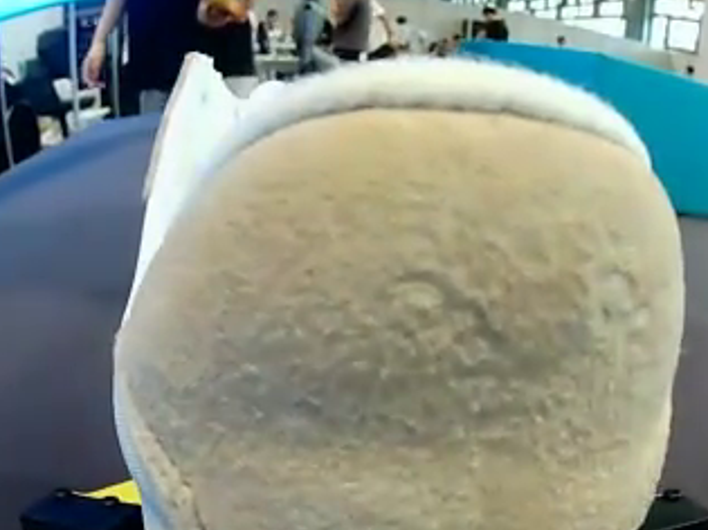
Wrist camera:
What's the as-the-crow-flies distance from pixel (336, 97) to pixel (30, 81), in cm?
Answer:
371 centimetres.
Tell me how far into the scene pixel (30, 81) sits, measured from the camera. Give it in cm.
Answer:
263 centimetres.
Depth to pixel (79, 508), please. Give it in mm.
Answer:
68 millimetres.
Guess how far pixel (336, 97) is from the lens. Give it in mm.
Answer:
48 millimetres.
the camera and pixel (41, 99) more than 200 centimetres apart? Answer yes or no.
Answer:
Yes.
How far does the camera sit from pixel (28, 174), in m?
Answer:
0.48 metres.
